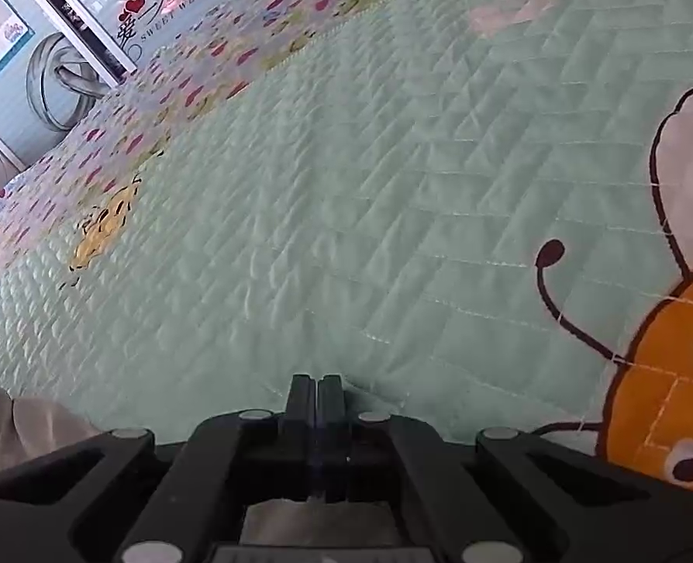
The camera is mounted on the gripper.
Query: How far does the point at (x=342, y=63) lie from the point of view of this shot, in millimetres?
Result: ~313 mm.
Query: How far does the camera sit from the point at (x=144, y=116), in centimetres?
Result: ~66.6 cm.
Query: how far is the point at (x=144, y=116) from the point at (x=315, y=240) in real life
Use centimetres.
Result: ~55.8 cm.
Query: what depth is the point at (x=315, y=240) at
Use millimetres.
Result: ~199 mm.
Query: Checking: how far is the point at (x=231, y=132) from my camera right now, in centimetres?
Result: ~35.7 cm.
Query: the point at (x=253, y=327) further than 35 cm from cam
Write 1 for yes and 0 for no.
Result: 0
